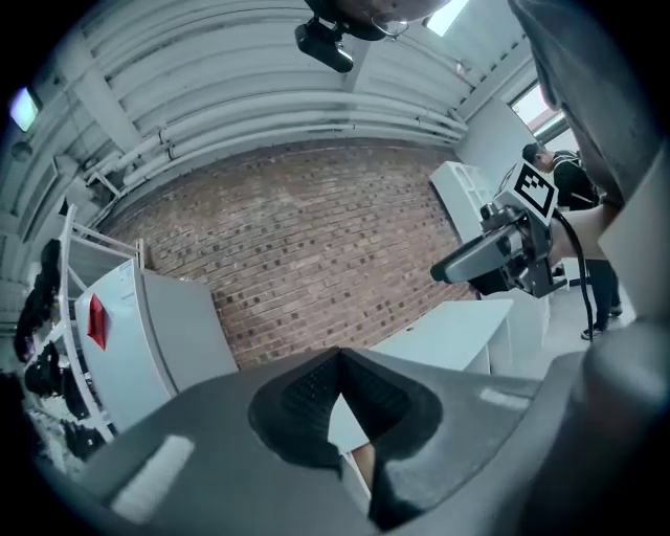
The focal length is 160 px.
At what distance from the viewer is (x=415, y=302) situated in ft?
3.689

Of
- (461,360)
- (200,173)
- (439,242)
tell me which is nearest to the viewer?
(461,360)

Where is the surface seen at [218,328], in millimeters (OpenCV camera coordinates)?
(-645, 325, 725)

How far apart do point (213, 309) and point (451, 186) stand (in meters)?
2.084

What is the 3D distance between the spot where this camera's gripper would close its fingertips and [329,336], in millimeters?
918

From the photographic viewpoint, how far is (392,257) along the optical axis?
3.751 feet

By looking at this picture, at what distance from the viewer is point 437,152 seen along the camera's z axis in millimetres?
1621

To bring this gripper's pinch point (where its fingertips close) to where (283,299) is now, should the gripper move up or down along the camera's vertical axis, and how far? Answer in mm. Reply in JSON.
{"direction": "down", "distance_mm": 134}

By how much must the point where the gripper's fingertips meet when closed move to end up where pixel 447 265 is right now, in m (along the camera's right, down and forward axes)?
(0.117, -0.058, 0.045)

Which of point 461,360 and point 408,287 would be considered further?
point 408,287

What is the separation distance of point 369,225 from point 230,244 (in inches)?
38.23

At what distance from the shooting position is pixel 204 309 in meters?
0.661

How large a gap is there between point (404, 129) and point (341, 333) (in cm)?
207.5

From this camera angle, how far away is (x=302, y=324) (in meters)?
0.927

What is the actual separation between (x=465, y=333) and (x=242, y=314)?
4.112 feet

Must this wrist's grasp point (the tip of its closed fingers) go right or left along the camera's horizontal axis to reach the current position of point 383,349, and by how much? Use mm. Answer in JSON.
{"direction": "right", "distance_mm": 293}

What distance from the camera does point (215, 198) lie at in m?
0.924

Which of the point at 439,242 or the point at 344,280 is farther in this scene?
the point at 439,242

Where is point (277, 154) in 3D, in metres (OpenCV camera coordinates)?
(-0.472, -0.947, 1.090)

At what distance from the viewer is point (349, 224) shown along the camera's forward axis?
1110 mm

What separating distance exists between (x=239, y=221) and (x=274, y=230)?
26.0 centimetres

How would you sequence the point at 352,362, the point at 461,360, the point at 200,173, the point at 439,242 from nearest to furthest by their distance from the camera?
the point at 352,362, the point at 461,360, the point at 200,173, the point at 439,242

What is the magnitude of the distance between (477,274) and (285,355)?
39.66 inches

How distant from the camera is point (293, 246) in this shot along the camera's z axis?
0.995 metres

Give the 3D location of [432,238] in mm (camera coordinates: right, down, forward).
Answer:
(877, -280, 1279)

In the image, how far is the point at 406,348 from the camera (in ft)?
2.652
